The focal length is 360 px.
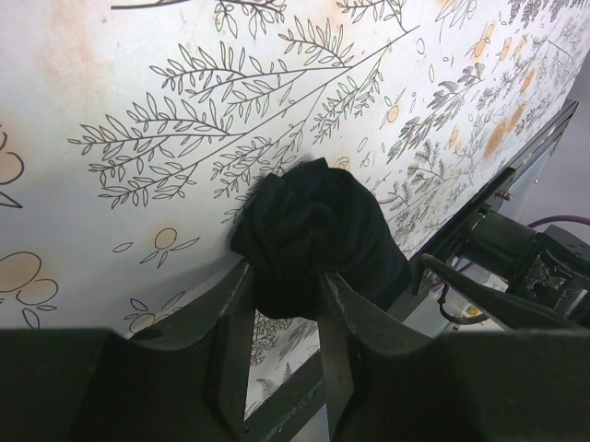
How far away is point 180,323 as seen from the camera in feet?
0.267

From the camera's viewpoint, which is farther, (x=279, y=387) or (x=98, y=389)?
(x=279, y=387)

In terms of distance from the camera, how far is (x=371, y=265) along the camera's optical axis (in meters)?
0.136

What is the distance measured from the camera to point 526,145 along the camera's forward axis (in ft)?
1.459

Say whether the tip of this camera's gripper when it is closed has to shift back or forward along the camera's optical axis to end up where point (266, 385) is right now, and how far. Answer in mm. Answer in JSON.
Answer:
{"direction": "forward", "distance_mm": 95}

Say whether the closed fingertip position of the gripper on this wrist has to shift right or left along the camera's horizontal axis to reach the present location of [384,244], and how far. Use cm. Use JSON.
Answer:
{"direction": "right", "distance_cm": 3.9}

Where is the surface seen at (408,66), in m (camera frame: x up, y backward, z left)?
(0.078, -0.177, -0.060)

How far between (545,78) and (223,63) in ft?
1.262

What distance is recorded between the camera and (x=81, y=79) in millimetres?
84

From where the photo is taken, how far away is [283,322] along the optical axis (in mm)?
217

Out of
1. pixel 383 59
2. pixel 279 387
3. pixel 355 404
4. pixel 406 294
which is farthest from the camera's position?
pixel 406 294

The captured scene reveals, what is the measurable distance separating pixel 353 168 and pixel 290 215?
6.5cm

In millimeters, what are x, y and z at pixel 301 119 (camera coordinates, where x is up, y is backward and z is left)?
(41, -143, -6)

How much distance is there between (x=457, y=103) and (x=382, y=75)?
102 mm

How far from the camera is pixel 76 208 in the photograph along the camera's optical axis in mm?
98

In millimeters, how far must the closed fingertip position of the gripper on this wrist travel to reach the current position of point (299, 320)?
93

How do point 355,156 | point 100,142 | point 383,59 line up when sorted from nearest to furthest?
point 100,142
point 383,59
point 355,156

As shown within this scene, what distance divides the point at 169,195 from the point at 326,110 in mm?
75

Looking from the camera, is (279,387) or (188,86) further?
(279,387)

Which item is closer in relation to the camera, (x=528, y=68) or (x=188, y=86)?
(x=188, y=86)

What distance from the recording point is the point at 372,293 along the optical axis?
5.62 inches

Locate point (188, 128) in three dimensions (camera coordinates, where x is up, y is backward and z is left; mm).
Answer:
(29, -110, 30)

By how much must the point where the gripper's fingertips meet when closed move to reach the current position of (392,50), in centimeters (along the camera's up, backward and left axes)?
(9.7, -1.3, -4.9)

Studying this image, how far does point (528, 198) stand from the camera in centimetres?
64.5

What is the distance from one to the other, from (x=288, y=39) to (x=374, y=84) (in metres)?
0.061

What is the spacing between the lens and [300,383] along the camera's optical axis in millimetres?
291
